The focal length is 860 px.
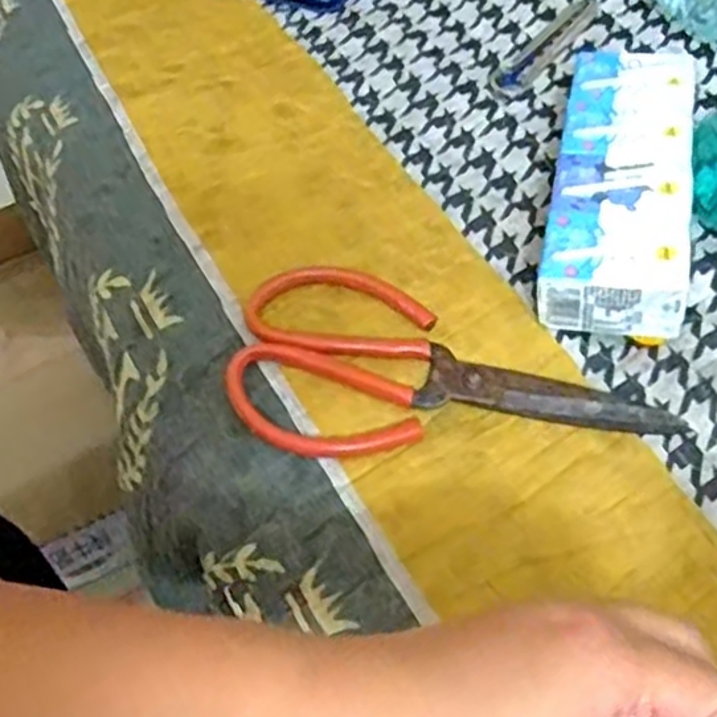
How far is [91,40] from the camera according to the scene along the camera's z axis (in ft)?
2.08

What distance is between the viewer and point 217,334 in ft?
1.52

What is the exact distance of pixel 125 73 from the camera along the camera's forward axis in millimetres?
594

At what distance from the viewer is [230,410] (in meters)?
0.45

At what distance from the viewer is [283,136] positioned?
544mm

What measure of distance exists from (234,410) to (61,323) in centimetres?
37.5

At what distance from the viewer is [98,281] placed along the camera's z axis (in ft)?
1.67

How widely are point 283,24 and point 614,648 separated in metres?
0.52

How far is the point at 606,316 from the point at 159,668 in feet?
0.95

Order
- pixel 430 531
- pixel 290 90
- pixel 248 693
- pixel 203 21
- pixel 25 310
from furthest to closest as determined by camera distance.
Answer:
1. pixel 25 310
2. pixel 203 21
3. pixel 290 90
4. pixel 430 531
5. pixel 248 693

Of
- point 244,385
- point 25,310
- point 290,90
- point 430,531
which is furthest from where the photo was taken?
point 25,310

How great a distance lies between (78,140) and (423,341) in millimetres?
287

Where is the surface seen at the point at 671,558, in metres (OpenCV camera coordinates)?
(0.143, 0.091, 0.400)

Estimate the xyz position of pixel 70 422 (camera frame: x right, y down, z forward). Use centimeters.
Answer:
(-23.8, 5.3, 71.2)

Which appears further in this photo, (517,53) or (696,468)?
(517,53)

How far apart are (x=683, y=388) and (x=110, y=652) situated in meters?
0.32

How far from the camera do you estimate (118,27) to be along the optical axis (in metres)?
0.63

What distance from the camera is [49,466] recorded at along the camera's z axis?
696mm

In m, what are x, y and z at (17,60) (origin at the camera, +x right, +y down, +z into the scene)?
(-0.270, -0.237, 0.665)

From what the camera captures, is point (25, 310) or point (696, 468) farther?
point (25, 310)

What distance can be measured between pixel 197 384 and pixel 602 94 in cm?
30.3

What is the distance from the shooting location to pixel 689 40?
598 millimetres

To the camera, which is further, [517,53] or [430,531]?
[517,53]
